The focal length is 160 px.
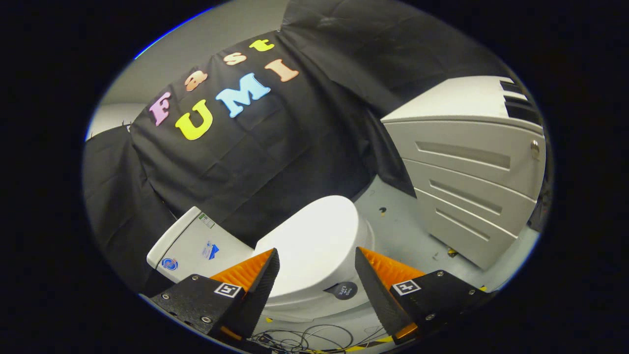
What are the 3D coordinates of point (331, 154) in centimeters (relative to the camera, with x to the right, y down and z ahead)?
(9.3, -21.5, 118.5)

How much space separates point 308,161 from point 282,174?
0.721ft

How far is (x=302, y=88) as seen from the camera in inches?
40.08

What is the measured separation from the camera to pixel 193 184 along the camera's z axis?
898mm

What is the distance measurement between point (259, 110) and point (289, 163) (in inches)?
20.46

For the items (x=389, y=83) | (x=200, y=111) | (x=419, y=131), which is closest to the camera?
(x=419, y=131)

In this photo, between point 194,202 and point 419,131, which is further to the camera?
point 194,202

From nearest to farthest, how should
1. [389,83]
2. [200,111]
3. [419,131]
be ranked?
[419,131] < [389,83] < [200,111]

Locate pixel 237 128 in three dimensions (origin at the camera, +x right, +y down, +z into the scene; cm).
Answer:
(-59.0, -42.4, 97.3)

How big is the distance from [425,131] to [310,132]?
0.978m

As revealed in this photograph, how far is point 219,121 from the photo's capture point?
923 millimetres

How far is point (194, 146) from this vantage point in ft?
2.903

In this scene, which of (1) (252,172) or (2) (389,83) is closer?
(2) (389,83)

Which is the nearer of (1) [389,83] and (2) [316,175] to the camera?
(1) [389,83]

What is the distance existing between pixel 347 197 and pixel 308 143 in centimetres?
58.4

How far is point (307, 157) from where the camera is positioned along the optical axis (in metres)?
1.146

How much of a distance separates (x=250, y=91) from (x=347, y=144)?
35.76 inches

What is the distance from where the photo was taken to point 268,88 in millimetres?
971

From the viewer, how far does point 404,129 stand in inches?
10.10

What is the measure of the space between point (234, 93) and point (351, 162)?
3.766ft

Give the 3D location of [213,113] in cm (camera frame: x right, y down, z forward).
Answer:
(-80.7, -57.3, 89.6)

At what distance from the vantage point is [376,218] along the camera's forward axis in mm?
906

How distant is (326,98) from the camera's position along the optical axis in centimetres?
104.4
